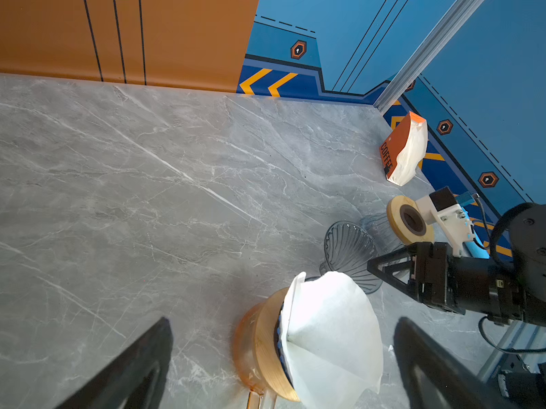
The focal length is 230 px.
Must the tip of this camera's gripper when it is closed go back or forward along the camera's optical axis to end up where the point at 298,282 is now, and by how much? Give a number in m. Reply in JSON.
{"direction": "forward", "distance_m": 0.099}

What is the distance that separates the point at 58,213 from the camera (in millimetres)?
314

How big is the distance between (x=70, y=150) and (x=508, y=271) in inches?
22.71

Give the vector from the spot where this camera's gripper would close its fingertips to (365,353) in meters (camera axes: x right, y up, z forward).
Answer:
(0.079, -0.076, 0.108)

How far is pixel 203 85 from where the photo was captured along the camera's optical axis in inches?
21.61

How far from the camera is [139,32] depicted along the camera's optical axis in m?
0.419

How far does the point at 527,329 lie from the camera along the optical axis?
544mm

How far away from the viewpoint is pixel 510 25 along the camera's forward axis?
55.6 cm

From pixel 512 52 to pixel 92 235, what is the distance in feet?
3.239

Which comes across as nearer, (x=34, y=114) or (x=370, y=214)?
(x=34, y=114)

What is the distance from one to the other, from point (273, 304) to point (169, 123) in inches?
14.57

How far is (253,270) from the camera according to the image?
1.211 feet

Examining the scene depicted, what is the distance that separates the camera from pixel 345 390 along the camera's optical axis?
17.7 cm

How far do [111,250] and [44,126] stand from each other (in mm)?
214

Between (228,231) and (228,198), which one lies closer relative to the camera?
(228,231)

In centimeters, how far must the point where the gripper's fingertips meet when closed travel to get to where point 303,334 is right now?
17.9

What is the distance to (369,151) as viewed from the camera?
26.32 inches

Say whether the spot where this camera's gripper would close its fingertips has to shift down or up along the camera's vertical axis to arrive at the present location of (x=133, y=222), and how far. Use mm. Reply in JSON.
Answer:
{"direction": "up", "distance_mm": 25}

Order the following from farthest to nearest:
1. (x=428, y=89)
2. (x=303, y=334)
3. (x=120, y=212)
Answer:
(x=428, y=89) → (x=120, y=212) → (x=303, y=334)

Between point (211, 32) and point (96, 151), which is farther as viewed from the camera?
point (211, 32)

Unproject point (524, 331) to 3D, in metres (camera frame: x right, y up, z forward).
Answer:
(0.619, -0.292, 0.536)

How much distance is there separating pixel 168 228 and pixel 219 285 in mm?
110

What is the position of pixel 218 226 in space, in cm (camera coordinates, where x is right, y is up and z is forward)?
(-8.8, -3.4, 38.4)

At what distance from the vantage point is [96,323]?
0.276 metres

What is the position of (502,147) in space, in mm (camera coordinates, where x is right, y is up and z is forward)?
(642, 149, 603)

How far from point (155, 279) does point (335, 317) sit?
236 millimetres

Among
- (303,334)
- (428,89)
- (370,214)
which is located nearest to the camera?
(303,334)
